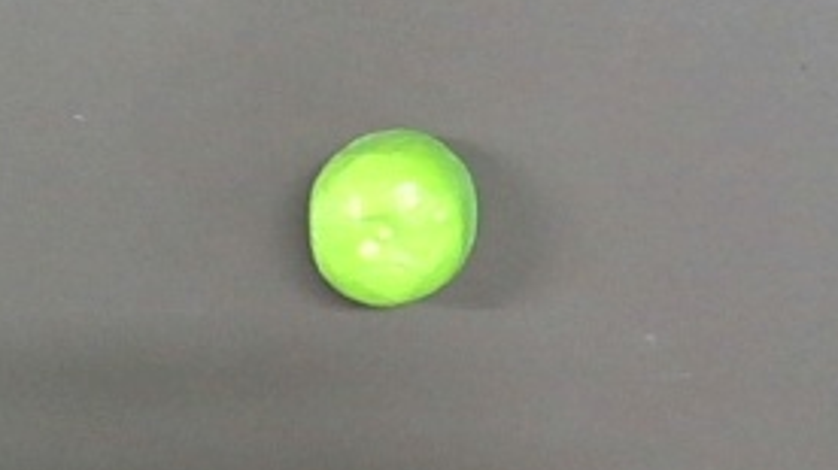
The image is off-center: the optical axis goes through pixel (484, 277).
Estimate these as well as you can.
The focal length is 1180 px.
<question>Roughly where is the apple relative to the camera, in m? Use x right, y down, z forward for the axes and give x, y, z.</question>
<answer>[-0.038, -0.025, 0.491]</answer>
